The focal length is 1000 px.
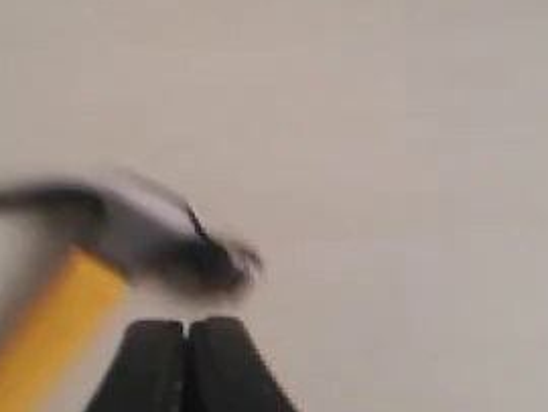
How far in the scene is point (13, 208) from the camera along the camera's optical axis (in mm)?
406

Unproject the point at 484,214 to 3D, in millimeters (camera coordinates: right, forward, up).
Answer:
(90, 448, -3)

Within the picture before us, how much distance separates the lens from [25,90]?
42.5cm

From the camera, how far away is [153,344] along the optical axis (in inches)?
4.28

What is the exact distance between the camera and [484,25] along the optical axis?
481 mm

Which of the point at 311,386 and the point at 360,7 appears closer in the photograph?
the point at 311,386

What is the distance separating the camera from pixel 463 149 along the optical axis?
0.46m

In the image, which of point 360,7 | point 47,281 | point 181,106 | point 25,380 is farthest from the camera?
point 360,7

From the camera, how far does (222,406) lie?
0.10m

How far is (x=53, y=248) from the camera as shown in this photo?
404mm

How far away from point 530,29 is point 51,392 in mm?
277

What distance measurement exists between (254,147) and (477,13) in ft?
0.43

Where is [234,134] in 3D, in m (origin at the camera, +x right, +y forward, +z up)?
(-0.017, 0.437, 0.031)

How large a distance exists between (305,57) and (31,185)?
138 millimetres

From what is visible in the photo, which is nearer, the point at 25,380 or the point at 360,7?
the point at 25,380

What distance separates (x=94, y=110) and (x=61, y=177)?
34 mm

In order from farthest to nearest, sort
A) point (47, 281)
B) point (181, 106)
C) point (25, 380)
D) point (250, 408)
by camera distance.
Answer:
point (181, 106) → point (47, 281) → point (25, 380) → point (250, 408)

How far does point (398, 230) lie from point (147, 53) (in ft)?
0.44

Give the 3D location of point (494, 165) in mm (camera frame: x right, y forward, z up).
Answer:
(97, 456, 19)

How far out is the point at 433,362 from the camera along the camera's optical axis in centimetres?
42.2

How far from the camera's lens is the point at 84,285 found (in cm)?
38.3

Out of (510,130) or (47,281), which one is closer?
(47,281)

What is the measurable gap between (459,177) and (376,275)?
61mm
